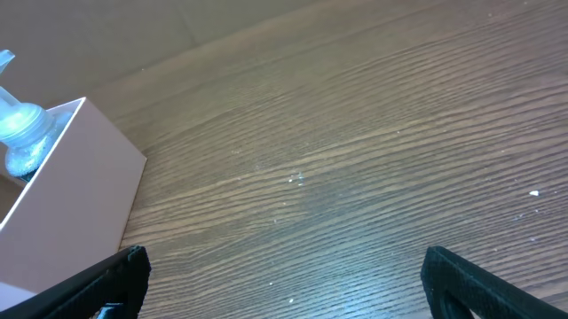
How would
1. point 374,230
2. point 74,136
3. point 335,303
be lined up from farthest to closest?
point 74,136 → point 374,230 → point 335,303

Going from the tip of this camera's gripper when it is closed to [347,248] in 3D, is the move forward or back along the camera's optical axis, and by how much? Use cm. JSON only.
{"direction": "forward", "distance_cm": 12.9}

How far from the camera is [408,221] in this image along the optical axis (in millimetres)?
223

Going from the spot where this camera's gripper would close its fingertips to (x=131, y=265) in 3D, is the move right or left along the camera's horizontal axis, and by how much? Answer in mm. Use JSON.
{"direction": "left", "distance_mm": 45}

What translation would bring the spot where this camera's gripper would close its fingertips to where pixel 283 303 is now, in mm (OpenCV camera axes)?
(2, 72, 116)

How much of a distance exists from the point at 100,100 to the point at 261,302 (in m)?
0.51

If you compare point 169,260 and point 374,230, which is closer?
point 374,230

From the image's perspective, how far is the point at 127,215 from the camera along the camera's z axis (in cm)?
31.4

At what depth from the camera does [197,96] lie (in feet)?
1.46

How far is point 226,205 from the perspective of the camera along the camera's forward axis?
0.29 metres

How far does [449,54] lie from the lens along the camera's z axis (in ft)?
1.10

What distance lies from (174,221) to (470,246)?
25.9 centimetres

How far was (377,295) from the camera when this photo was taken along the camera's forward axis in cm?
19.6

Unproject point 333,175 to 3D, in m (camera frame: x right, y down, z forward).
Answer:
(0.049, 0.017, 0.271)

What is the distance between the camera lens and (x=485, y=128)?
25.6 cm

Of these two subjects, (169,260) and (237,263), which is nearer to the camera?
(237,263)

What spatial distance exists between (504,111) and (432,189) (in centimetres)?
11.1

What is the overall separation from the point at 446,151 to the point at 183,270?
255mm

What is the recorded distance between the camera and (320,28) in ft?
1.54

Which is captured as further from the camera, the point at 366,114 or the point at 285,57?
the point at 285,57

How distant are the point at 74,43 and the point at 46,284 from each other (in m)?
0.51

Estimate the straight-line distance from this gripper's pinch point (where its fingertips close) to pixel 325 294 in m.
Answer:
0.13

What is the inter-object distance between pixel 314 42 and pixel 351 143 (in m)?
0.23

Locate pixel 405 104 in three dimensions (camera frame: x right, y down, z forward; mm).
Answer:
(131, -58, 305)

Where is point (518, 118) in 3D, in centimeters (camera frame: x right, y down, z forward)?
(21.1, -3.6, 25.4)

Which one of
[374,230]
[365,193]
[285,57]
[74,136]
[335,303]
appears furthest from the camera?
[285,57]

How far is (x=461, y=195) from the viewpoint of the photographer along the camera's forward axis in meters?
0.22
